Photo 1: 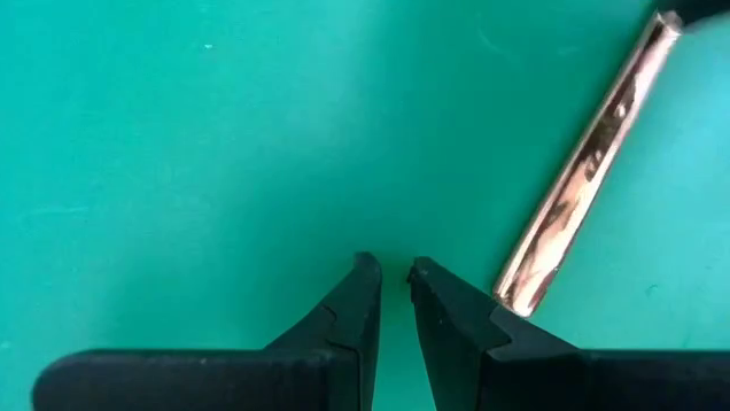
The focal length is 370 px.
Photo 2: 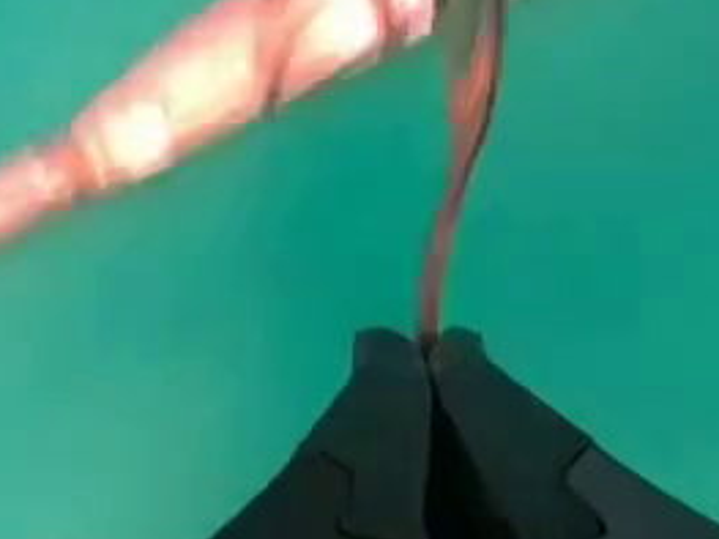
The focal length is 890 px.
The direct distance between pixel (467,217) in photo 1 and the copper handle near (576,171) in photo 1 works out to 37 mm.
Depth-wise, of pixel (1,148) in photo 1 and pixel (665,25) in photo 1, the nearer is pixel (1,148) in photo 1.
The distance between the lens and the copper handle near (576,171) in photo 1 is 114 mm.
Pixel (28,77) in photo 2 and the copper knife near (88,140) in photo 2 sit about 16 mm from each other.
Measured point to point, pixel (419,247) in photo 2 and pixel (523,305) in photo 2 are 22 mm apart.
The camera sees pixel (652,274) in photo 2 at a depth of 168 mm.
